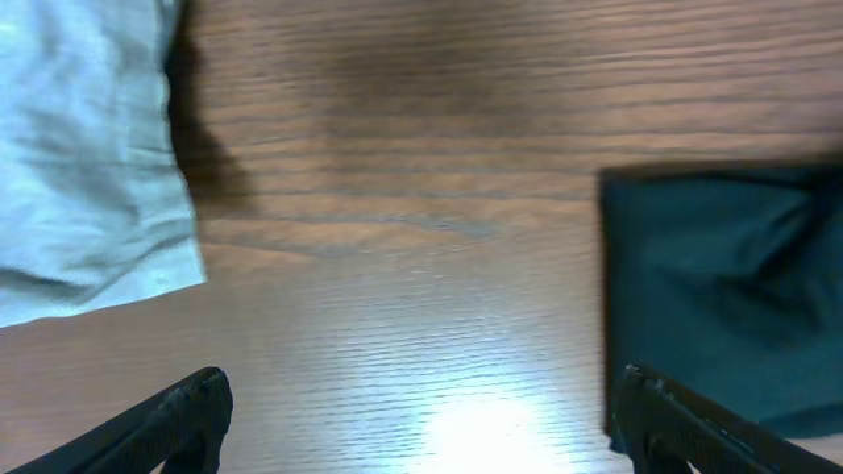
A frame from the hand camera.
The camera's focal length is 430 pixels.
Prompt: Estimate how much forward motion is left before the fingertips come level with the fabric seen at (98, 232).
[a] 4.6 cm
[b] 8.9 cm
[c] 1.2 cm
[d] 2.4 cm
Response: b

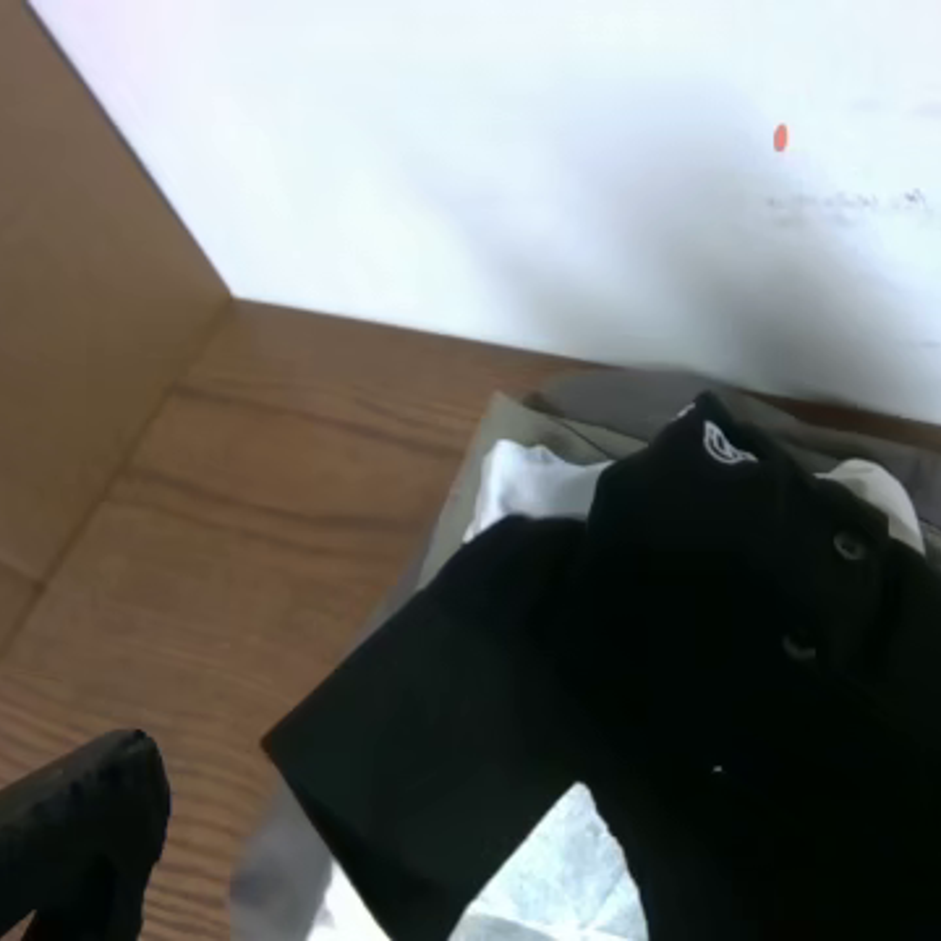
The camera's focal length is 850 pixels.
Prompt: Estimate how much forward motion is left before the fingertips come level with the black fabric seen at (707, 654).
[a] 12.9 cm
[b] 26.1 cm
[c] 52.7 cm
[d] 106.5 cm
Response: a

